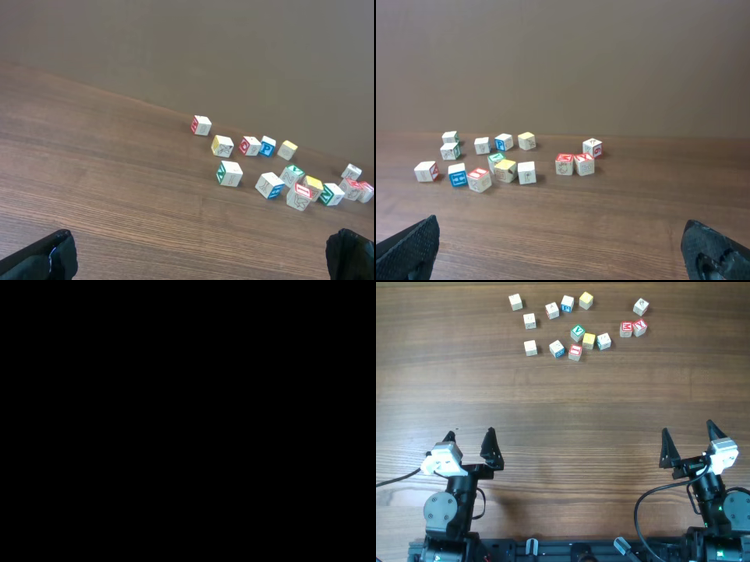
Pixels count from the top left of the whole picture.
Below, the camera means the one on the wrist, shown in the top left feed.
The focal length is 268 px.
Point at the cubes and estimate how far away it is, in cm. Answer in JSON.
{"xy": [269, 184], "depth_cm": 43.2}
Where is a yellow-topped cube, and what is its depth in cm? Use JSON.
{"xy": [314, 184], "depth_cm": 47.3}
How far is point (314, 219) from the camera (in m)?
0.434
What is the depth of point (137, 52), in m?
0.553
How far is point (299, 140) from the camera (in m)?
0.677
